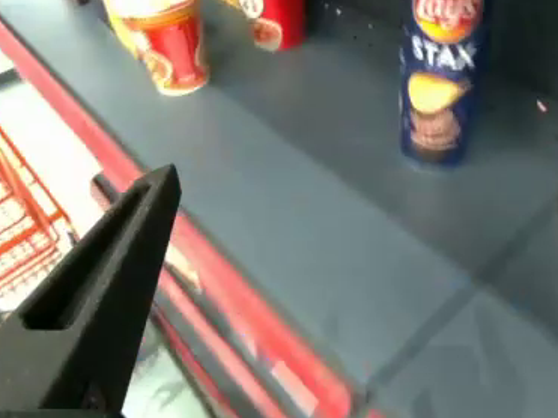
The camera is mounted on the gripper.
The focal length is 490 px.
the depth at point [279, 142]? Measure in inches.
19.4
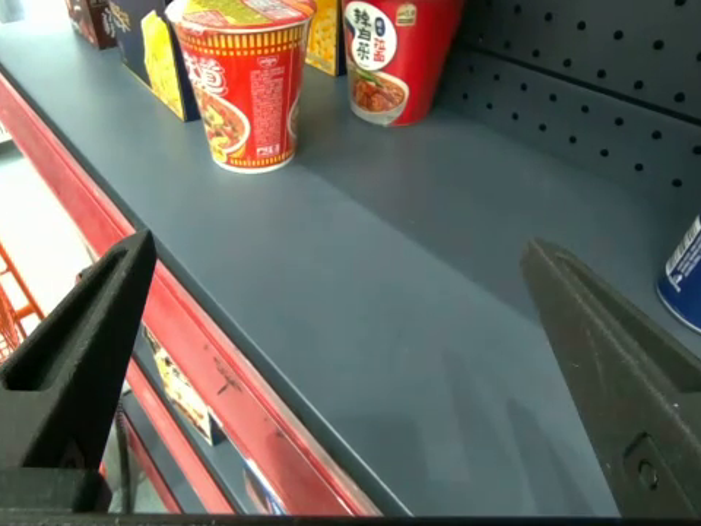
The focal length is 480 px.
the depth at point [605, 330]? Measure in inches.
3.7
